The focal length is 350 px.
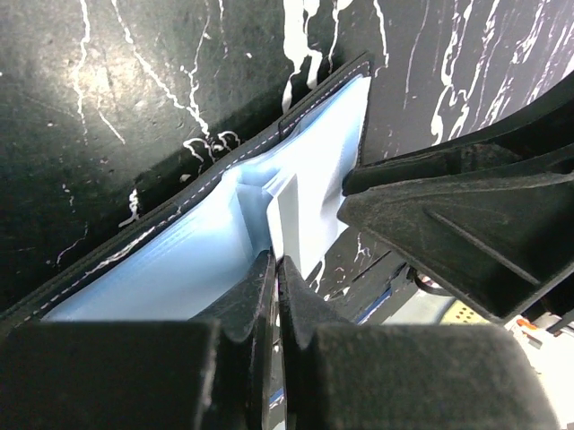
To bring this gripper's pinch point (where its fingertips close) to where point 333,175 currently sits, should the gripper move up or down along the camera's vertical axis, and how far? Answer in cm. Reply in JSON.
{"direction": "up", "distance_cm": 3.8}

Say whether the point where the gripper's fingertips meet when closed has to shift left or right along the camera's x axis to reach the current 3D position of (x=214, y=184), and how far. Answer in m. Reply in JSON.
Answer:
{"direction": "left", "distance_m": 0.020}

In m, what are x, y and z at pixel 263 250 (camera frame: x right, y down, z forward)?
(-0.007, 0.013, 0.142)

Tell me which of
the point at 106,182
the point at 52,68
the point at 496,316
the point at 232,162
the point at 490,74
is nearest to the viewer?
the point at 52,68

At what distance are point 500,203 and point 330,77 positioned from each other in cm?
8.2

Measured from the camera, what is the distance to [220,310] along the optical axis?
0.09m

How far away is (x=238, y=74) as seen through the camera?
11.2 centimetres

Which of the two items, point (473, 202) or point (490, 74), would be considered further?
point (490, 74)

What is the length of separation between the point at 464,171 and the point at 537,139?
0.102 feet

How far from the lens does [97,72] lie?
8.4cm

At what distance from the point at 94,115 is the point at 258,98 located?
55mm

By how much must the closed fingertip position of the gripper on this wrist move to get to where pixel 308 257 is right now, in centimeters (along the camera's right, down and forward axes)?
(1.5, 0.1, 2.3)

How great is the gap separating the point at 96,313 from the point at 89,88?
0.211ft

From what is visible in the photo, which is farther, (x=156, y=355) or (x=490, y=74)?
(x=490, y=74)

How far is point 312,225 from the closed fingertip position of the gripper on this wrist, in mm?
26

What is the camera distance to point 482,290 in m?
0.15

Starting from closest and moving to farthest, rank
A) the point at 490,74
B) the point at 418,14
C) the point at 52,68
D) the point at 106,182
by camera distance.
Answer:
the point at 52,68 → the point at 106,182 → the point at 418,14 → the point at 490,74

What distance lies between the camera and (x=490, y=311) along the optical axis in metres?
0.14

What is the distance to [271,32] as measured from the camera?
11.4cm

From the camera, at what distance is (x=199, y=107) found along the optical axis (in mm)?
108

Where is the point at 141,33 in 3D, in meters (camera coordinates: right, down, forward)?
(-0.035, -0.046, 0.087)

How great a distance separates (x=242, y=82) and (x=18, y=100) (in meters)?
0.06

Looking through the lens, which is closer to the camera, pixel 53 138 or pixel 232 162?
pixel 53 138

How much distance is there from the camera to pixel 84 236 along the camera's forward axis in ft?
0.33

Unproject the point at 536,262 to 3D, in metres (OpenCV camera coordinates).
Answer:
(0.098, 0.017, 0.133)

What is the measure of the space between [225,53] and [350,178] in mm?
91

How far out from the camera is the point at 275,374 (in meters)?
0.26
